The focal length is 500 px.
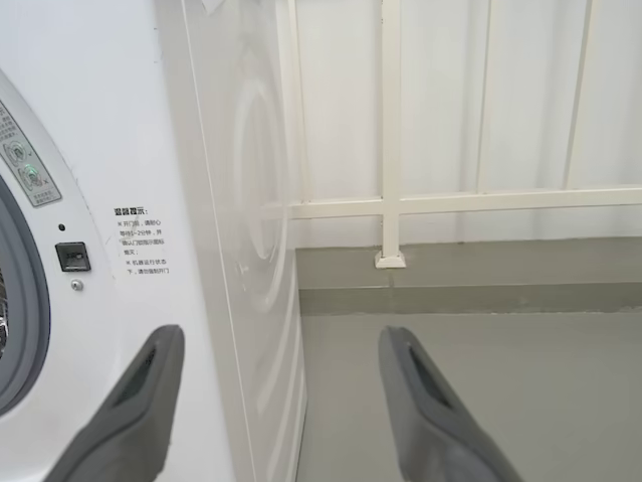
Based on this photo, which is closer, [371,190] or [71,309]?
[71,309]

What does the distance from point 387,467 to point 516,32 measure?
0.92 metres

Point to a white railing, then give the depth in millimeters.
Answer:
[387, 100], 1060 millimeters

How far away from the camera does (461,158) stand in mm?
1210

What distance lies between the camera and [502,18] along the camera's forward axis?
3.600 feet

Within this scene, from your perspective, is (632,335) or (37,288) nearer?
(37,288)

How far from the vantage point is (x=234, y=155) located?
41.1 centimetres

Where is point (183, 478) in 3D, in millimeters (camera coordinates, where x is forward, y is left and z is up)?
(385, 112, -193)

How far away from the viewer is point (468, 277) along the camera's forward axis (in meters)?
1.17

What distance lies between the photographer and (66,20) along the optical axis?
0.26 metres

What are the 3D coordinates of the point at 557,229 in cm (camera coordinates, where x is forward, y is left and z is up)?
(132.0, -58.9, 2.6)

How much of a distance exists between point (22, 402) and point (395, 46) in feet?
2.95

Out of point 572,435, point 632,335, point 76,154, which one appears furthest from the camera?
point 632,335

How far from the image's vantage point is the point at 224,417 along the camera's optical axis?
1.197ft

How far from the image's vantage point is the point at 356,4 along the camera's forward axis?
105.0 centimetres

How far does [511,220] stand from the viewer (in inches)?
51.79

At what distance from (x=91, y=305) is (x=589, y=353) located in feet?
3.06

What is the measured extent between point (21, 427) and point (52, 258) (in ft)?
0.59
